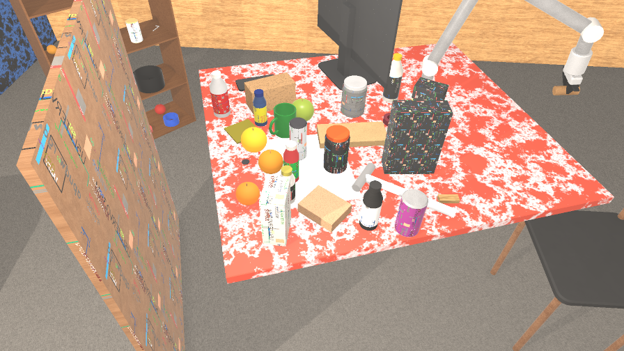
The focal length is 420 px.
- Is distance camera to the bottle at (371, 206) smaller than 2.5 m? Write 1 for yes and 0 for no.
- 1
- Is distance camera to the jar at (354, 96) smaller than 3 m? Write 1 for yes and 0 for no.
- 1
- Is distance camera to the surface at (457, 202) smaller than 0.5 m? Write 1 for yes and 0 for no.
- 0
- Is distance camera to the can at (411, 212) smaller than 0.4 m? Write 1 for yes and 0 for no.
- 0
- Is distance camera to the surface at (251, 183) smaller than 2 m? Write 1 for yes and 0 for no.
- 1
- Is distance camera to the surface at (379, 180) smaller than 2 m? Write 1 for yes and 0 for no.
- 1
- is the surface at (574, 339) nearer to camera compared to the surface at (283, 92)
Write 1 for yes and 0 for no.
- 0
